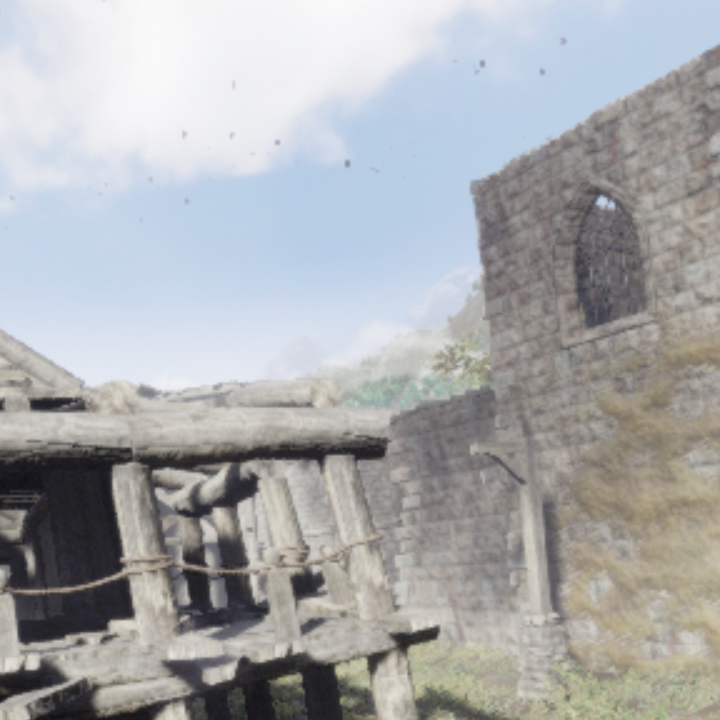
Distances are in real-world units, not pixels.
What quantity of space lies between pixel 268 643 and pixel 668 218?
12.9 m

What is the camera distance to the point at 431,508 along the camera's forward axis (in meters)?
22.9

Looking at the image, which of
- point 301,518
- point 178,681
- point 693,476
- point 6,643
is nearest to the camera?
point 6,643

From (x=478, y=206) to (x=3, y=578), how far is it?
16294 millimetres

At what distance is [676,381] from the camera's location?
1673 cm

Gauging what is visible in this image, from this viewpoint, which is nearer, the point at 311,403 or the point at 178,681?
the point at 178,681

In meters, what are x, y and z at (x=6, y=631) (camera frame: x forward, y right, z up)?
(6.47, -3.17, -2.43)

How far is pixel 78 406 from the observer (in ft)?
27.0

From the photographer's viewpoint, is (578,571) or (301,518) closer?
(578,571)

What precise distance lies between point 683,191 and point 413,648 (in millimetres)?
13007

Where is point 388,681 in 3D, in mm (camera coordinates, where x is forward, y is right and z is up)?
(8026, 300, -3349)

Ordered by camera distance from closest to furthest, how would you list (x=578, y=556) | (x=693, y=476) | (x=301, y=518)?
(x=693, y=476)
(x=578, y=556)
(x=301, y=518)

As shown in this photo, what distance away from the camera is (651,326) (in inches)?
680

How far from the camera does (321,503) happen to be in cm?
2992

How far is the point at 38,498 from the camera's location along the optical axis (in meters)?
16.0

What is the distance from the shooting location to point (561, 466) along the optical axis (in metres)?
18.4

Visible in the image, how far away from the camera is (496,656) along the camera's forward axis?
20071mm

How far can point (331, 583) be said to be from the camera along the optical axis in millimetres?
9339

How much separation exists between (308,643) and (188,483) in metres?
7.72

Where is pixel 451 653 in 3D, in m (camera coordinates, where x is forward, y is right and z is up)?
(21.75, 2.47, -8.17)

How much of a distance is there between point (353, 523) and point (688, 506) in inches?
389

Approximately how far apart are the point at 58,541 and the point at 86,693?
294 centimetres

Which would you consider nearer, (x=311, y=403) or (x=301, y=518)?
(x=311, y=403)
